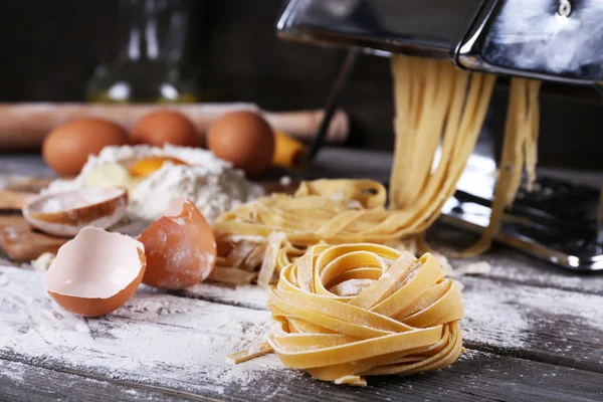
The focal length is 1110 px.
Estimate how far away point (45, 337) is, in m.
0.475
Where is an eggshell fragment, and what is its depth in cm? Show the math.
Pixel: (76, 210)
Edges: (24, 216), (127, 203)
Size in the image = sqrt((127 - 24)^2 + (216 - 203)^2) = 104 px
Real size: about 5.4 cm
Depth = focal length * real size / size in the image = 1110 * 5.4 / 104 = 57.6 cm
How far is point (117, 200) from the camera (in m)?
0.581
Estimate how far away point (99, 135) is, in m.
0.714
